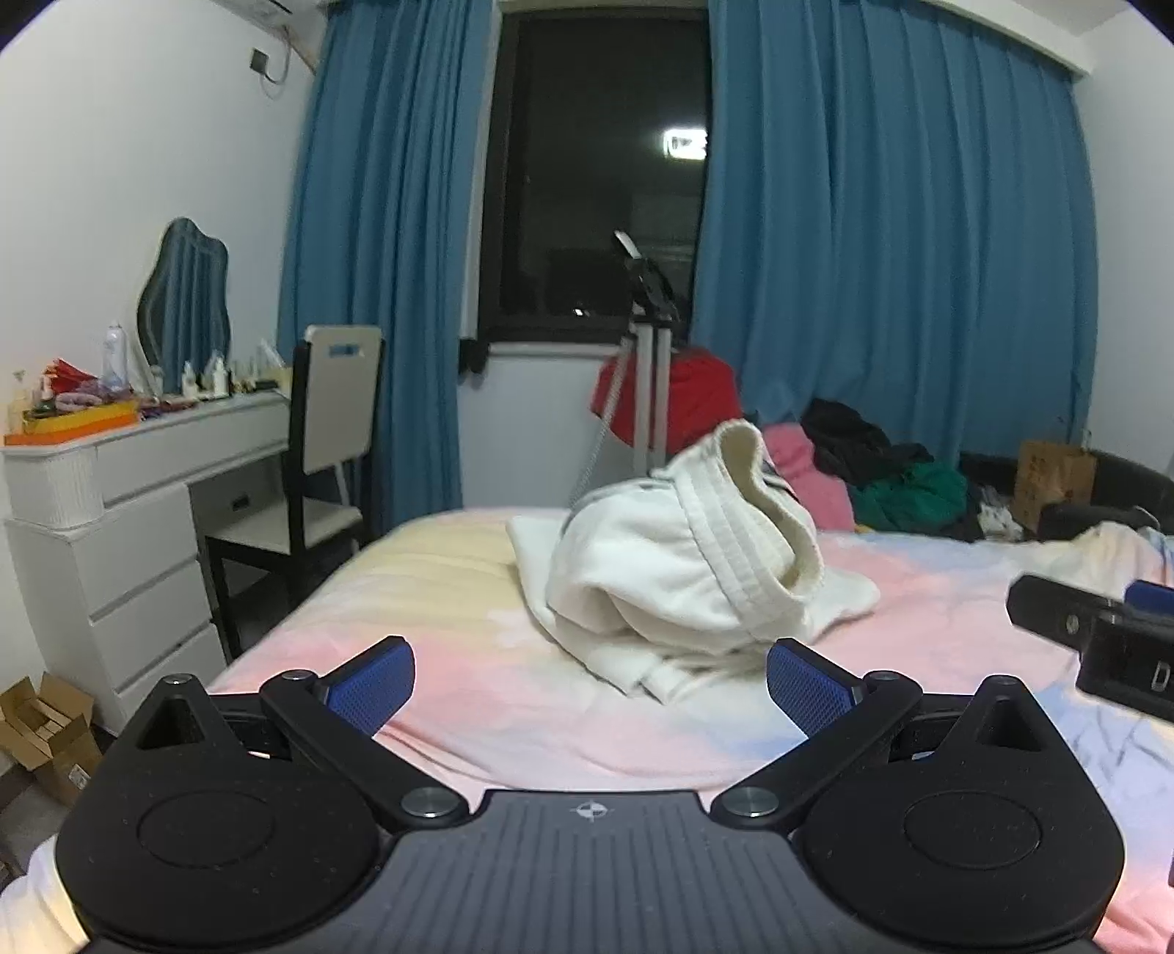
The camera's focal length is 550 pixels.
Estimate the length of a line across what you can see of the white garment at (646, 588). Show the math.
Physical size: about 28.0 cm
Edge pixels: (549, 633), (809, 515)
Size in the image = sqrt((809 - 549)^2 + (633 - 515)^2) = 286 px
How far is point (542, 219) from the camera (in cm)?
188.3
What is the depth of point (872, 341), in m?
1.706
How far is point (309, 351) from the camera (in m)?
1.174
